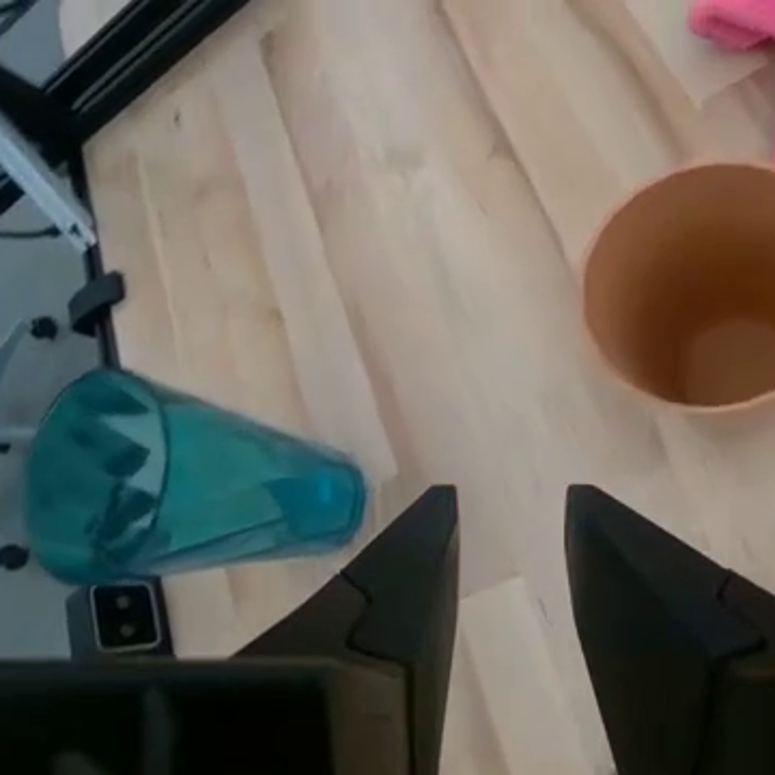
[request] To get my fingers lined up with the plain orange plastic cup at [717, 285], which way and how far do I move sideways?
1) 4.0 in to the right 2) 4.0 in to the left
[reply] 1
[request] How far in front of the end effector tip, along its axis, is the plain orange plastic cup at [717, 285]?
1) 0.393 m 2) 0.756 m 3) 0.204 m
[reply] 3
